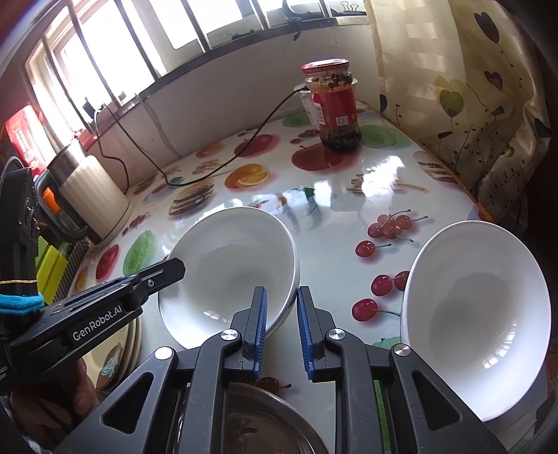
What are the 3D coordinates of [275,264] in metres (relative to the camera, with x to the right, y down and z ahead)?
(-0.002, 0.019, 0.154)

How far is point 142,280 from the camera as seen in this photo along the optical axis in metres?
0.117

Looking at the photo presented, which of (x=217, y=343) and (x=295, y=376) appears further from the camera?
(x=295, y=376)

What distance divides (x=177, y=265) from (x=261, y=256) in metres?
0.069

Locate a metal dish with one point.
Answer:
(265, 423)

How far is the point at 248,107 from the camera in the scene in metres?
0.439

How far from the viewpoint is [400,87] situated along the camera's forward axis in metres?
0.291

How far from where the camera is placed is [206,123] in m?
0.456

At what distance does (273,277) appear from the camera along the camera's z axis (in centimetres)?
15.3

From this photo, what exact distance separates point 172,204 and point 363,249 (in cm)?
33.2

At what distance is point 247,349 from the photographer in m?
0.071

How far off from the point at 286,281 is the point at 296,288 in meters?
0.021

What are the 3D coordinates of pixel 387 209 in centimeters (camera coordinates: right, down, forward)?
(11.5, -2.9, 20.5)

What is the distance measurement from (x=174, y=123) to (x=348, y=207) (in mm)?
478

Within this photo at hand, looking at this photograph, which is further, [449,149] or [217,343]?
[449,149]

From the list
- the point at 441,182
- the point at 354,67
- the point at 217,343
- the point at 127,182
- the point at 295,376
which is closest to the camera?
the point at 217,343

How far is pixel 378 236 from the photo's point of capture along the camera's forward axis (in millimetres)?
190

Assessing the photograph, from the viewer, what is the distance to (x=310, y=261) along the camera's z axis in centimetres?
19.9
